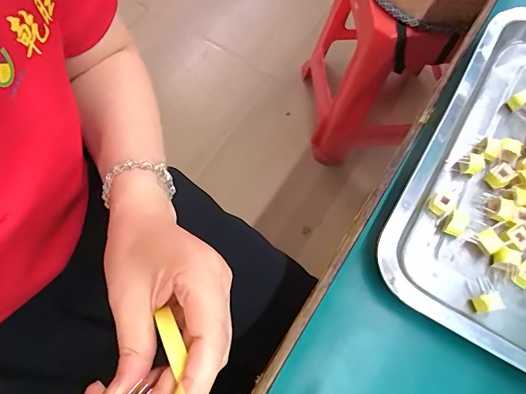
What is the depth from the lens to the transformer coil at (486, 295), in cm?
26.8
